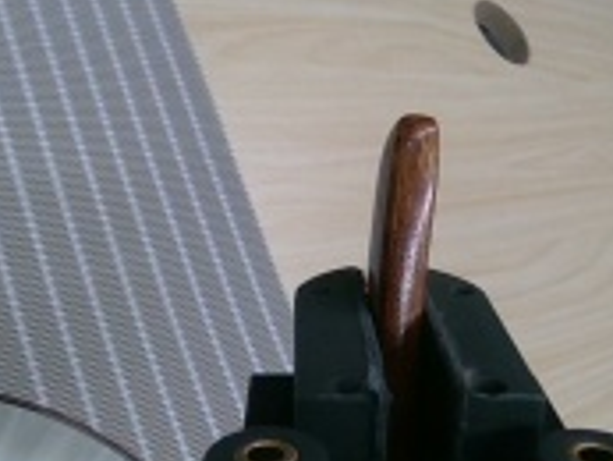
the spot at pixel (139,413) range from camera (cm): 24.1
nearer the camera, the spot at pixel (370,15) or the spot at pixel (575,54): spot at pixel (370,15)
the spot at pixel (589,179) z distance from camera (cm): 47.6
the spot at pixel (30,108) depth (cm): 27.0
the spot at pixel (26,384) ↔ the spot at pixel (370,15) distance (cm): 27.7
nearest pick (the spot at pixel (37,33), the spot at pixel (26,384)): spot at pixel (26,384)
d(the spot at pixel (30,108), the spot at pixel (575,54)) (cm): 40.1
